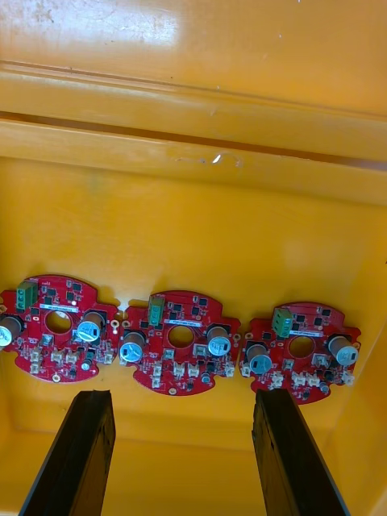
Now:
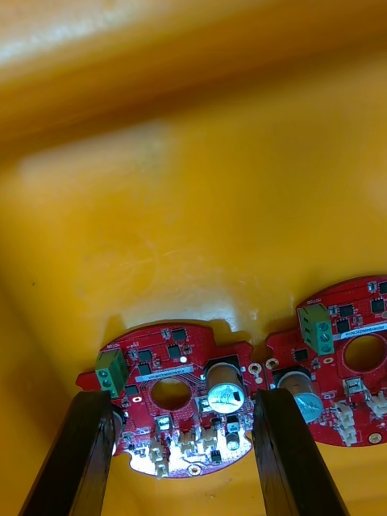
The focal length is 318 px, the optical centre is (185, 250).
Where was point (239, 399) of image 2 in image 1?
[96, 335]
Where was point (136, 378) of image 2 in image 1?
[40, 304]
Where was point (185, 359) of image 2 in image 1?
[74, 303]
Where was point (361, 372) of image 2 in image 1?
[175, 347]
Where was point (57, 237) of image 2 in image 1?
[25, 203]
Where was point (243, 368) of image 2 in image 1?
[108, 321]
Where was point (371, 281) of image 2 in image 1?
[195, 295]
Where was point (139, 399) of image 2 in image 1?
[37, 319]
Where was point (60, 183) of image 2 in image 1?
[38, 175]
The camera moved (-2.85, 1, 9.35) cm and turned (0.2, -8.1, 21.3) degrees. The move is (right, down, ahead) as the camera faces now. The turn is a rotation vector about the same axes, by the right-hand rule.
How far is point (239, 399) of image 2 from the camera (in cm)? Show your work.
In image 1: (96, 335)
Lens distortion: small
With the camera's turn undone = (96, 335) rotated by (-0.2, 8.1, -21.3) degrees = (178, 352)
Shift in x = 178 - 239 = -61 px
Pixels from centre = 178 - 185 = -7 px
Depth = (focal length · move right - pixels from centre · move ahead) / shift = (318 · (-2.85) - (-7) · 9.35) / (-61) = (-906.3 - (-65.45)) / (-61) = -840.85 / (-61) = 13.8 cm
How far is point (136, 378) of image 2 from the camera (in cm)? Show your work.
In image 1: (40, 304)
Lens distortion: small
With the camera's turn undone = (40, 304) rotated by (-0.2, 8.1, -21.3) degrees = (118, 341)
Shift in y = 341 - 378 = -37 px
Pixels from centre = 341 - 250 = 91 px
Depth = (focal length · move down - pixels from centre · move ahead) / shift = (318 · 1 - 91 · 9.35) / (-37) = (318 - 850.85) / (-37) = -532.85 / (-37) = 14.4 cm
